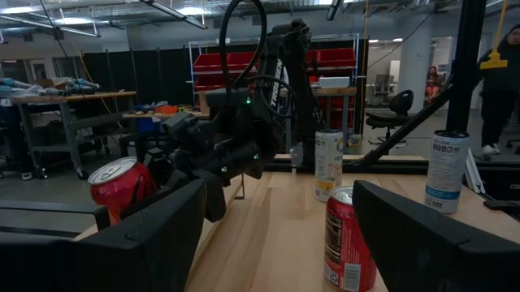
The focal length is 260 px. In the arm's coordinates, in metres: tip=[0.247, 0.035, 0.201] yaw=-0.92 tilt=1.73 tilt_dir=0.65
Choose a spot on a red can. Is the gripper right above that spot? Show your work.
Red can: pixel (122, 182)
Where the gripper would land: below the image
Gap right in the image ≈ -0.163 m
Gap up in the image ≈ 0.167 m
Image right, in the arm's axes = (cos(yaw), sin(yaw)) = (cos(-0.92), sin(-0.92)) = (0.606, -0.796)
Image up, in the arm's axes = (-sin(yaw), cos(yaw)) = (0.796, 0.606)
Move = gap right × image right + gap up × image up = -0.163 × (0.606, -0.796) + 0.167 × (0.796, 0.606) = (0.034, 0.231) m
New position = tip + move = (0.247, 0.035) + (0.034, 0.231) = (0.281, 0.266) m
Distance to move = √(0.034² + 0.231²) = 0.233 m
Lined up (within 0.02 m)? 0.233 ≥ 0.02, so no
